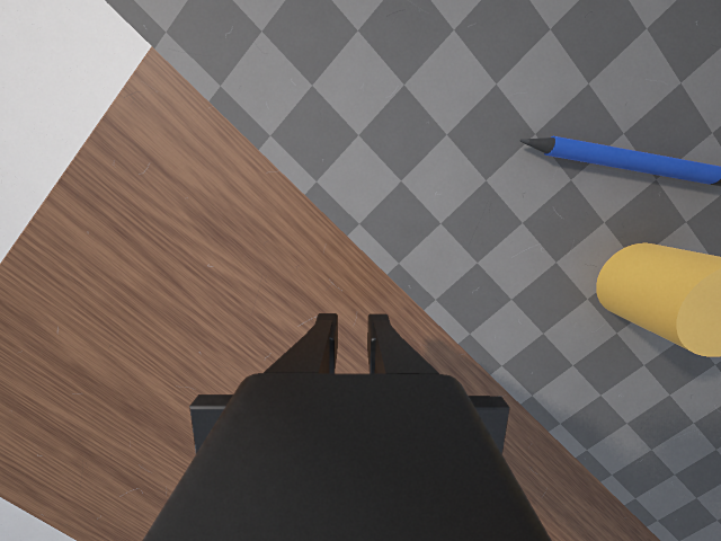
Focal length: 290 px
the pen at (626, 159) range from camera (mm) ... 151
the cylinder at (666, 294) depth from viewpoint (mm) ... 139
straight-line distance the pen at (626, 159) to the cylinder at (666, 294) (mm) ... 70
